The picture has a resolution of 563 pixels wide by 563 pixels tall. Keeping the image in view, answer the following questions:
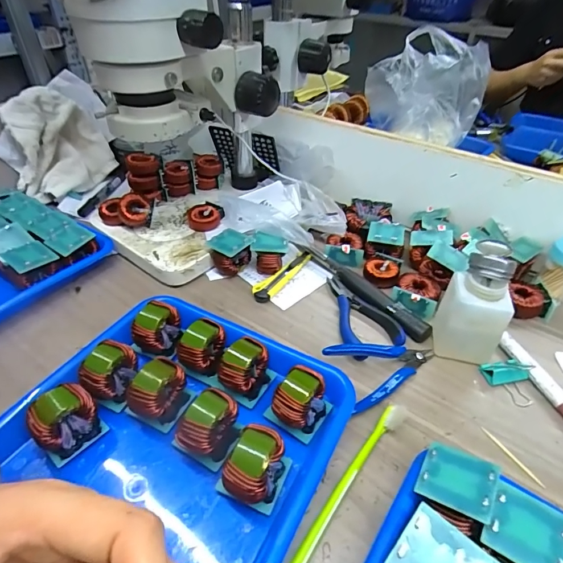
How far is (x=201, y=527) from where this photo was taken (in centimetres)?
28.8

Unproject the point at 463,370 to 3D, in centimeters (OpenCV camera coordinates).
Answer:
(19.0, 9.3, 40.9)

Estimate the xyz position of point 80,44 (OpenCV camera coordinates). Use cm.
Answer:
(-20.6, -24.3, 39.9)

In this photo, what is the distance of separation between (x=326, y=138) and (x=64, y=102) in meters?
0.422

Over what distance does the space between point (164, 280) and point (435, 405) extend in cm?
33.6

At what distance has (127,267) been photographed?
0.528 metres

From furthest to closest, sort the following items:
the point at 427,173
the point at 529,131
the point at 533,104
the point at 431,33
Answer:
the point at 533,104, the point at 529,131, the point at 431,33, the point at 427,173

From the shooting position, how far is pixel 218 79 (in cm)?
48.0

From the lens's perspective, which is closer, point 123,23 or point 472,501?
point 472,501

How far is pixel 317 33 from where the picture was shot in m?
0.690

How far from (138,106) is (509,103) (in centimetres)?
135.6

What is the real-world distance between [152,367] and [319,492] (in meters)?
0.171

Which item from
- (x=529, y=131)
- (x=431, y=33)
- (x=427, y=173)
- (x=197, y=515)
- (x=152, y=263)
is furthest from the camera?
(x=529, y=131)

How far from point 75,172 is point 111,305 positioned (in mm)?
313

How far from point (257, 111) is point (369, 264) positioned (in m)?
0.250

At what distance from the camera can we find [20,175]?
2.155ft

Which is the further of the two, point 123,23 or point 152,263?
point 152,263

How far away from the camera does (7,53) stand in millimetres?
1099

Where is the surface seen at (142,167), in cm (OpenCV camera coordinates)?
(-19.8, -16.3, 55.7)

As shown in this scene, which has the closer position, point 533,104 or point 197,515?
point 197,515

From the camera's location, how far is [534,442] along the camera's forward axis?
0.351 metres

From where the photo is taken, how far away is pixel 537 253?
0.482m

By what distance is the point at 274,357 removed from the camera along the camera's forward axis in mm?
384
